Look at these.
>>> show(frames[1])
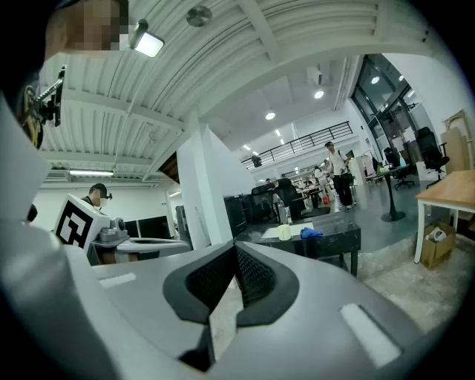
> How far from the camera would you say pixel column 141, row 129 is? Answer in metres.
1.56
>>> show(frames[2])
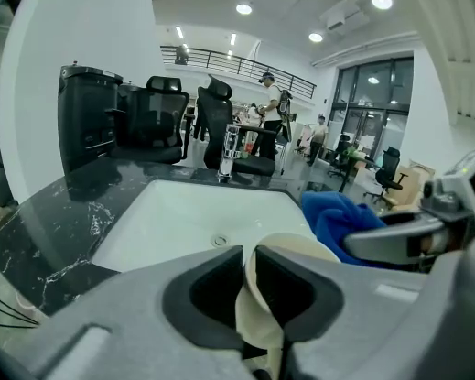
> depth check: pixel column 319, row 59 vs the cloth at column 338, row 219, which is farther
pixel column 319, row 59
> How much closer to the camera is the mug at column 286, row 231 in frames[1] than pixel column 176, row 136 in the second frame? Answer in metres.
0.52
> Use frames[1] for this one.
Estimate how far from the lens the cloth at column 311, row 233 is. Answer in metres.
0.60
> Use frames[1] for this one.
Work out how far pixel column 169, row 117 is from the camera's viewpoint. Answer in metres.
1.59
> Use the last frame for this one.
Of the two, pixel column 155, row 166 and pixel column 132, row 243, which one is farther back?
pixel column 155, row 166
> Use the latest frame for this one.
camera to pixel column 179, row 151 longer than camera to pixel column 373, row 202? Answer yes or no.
no
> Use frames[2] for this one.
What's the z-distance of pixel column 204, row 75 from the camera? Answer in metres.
4.16
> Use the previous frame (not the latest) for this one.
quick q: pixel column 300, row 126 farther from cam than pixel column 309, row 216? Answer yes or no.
yes
